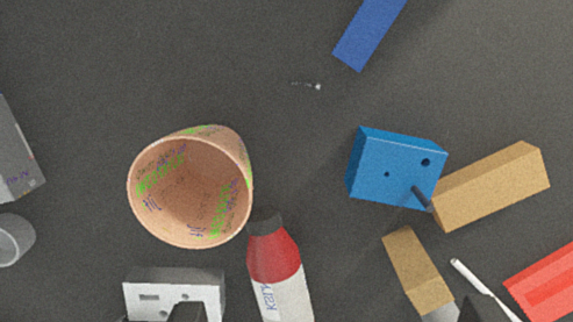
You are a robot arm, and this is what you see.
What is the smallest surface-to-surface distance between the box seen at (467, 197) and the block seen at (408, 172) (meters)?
0.006 m
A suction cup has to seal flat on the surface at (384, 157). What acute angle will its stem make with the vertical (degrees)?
0°
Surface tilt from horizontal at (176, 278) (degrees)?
90°
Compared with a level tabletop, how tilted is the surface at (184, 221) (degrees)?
83°
